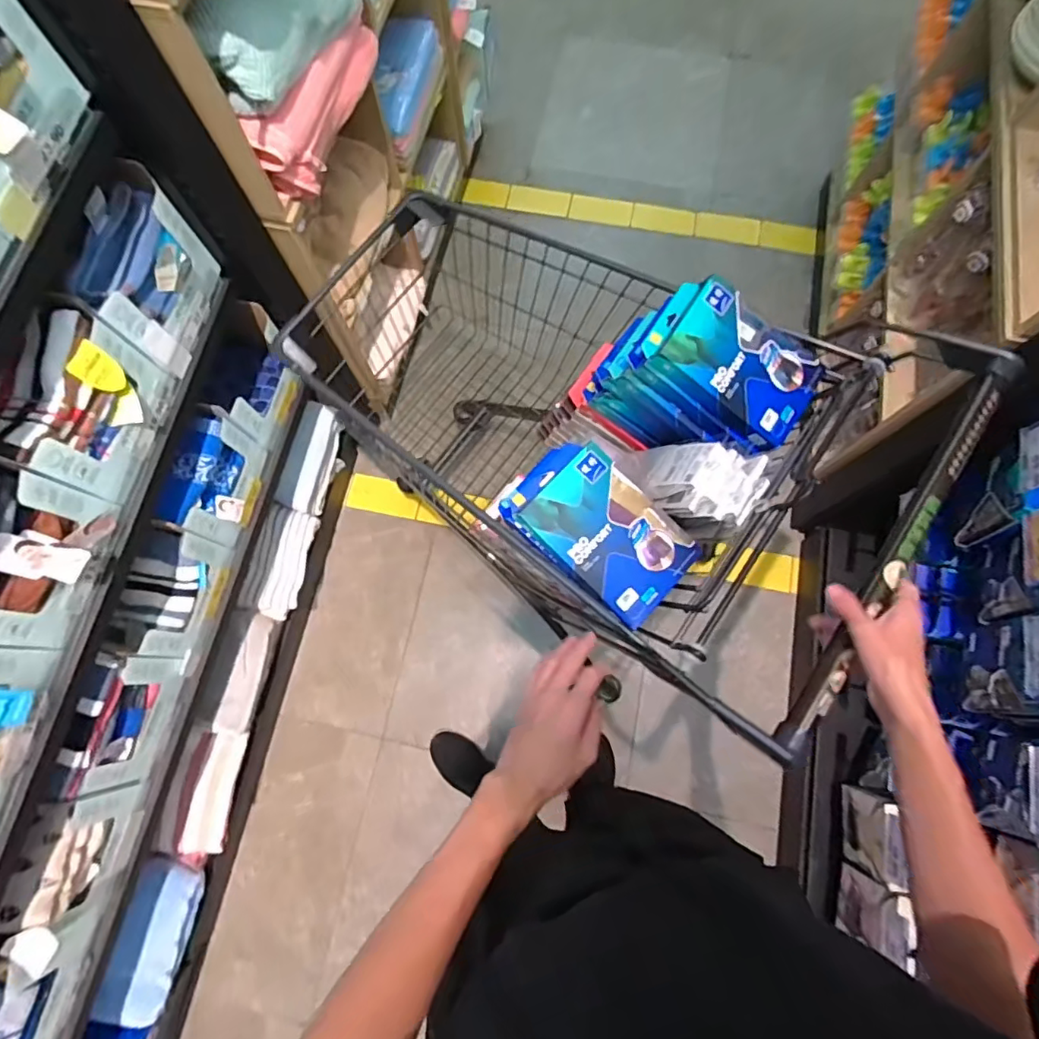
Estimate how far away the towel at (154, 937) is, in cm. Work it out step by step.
Endpoints: (183, 864), (120, 1038)
Real size: about 35.0 cm
Apparent size = sqrt((183 - 120)^2 + (1038 - 864)^2) = 185 px
Focal length: about 560 px
Depth = focal length * real size / apparent size = 560 * 35.0 / 185 = 105.9 cm
